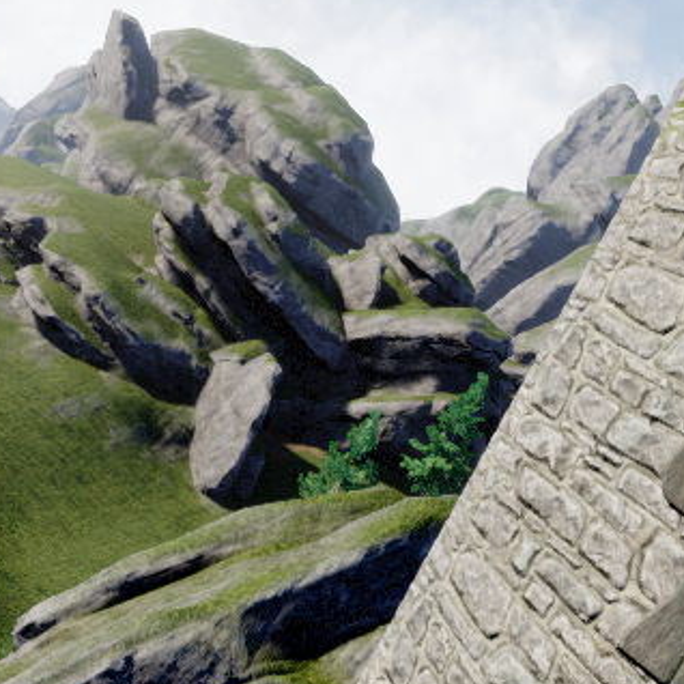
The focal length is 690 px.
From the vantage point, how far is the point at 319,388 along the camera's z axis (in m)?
53.4

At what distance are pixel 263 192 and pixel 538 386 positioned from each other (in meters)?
46.1

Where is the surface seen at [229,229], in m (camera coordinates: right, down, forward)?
(-8.02, -8.18, 48.69)

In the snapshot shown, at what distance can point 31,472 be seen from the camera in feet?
120

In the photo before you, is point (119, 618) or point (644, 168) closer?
point (644, 168)

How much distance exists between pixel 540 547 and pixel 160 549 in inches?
292

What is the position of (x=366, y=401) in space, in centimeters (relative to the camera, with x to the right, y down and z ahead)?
(179, 404, 4925)

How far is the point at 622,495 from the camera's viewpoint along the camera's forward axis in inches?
263

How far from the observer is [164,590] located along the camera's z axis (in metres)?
11.8

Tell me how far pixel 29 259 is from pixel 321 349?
2607cm

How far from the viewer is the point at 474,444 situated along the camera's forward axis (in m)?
51.3

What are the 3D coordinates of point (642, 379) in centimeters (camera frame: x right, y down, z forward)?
(298, 35, 683)

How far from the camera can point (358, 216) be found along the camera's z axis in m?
75.3

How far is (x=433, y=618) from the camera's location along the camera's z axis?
26.5ft

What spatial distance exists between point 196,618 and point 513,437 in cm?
561

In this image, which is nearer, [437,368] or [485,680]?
[485,680]

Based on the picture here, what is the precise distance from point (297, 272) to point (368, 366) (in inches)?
342

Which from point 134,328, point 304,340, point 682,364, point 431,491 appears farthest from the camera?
point 304,340

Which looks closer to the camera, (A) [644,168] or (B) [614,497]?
(B) [614,497]

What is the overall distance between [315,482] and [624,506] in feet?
80.5

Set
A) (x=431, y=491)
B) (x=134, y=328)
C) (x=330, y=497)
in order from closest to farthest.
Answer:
(x=330, y=497) → (x=431, y=491) → (x=134, y=328)

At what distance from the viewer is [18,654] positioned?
451 inches

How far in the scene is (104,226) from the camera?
185 feet
